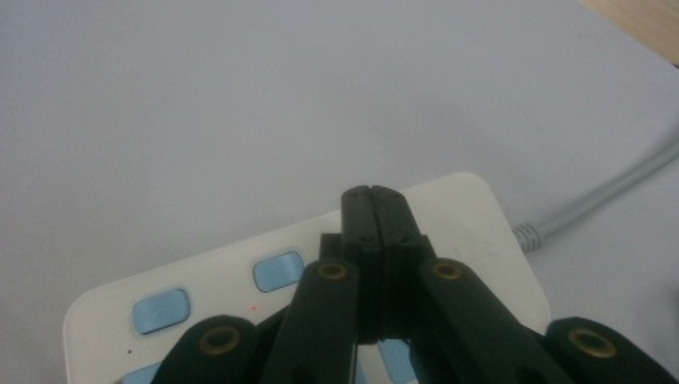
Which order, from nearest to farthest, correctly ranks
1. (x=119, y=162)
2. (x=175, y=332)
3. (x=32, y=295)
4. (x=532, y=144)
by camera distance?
(x=175, y=332) → (x=32, y=295) → (x=119, y=162) → (x=532, y=144)

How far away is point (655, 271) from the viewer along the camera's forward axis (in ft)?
0.56

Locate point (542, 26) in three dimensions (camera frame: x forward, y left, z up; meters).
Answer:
(0.218, -0.129, 0.105)

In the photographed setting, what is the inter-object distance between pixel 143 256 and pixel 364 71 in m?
0.15

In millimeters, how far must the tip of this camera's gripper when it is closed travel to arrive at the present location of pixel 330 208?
57

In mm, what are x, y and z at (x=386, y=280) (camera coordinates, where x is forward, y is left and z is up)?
(79, -11, -20)

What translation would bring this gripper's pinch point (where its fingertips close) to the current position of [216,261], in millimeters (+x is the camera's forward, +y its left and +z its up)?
(15, 53, -17)

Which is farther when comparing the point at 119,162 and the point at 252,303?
the point at 119,162

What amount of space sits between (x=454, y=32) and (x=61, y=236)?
0.763 feet

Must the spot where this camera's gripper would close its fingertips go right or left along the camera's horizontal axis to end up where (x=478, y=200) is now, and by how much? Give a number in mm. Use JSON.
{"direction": "right", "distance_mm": 49}

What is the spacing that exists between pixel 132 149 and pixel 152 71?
4.6cm

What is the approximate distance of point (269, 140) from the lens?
0.580 feet

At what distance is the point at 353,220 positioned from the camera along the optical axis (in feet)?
0.29

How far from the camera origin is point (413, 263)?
79 millimetres

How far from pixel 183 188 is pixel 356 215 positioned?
0.358 feet

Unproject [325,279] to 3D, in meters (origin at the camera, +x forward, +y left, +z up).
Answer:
(0.070, 0.002, -0.017)

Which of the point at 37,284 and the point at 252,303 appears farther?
the point at 37,284

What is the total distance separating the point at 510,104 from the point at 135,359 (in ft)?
0.70

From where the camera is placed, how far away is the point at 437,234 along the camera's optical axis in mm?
137

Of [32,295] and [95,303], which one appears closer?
[95,303]

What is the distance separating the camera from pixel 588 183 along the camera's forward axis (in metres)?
0.18

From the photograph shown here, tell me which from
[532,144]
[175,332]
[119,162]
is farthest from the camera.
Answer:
[532,144]

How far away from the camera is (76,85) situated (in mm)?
177

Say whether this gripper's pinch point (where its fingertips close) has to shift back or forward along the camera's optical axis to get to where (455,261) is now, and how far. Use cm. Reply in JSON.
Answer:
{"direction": "back", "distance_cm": 3.7}

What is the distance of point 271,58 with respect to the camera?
19.3cm

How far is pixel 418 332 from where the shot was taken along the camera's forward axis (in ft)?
0.24

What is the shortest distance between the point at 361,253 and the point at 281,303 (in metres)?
0.06
